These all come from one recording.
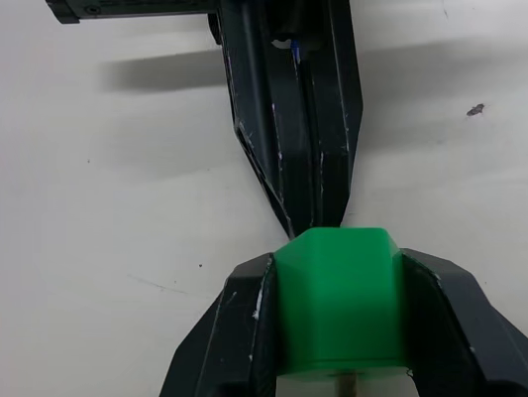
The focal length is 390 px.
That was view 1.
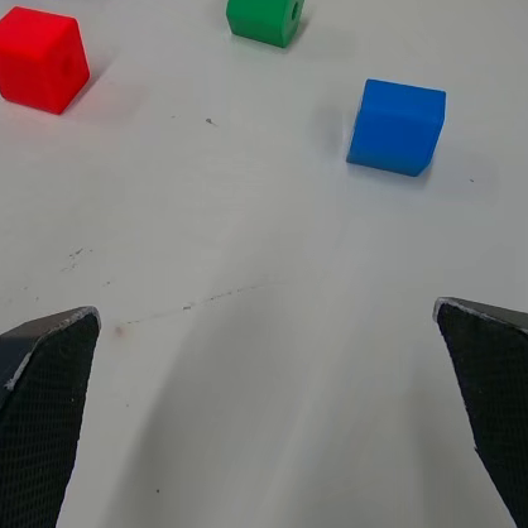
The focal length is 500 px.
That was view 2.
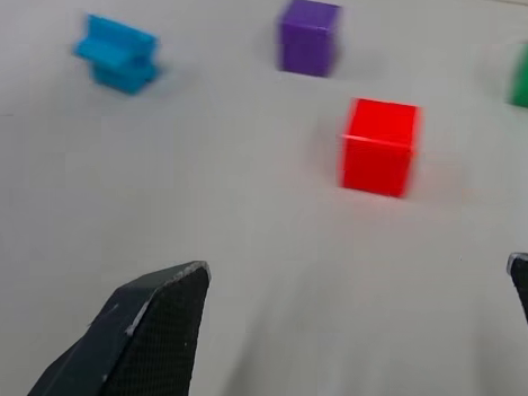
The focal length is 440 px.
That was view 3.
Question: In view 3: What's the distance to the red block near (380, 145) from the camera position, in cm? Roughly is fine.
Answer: Depth: 18 centimeters.

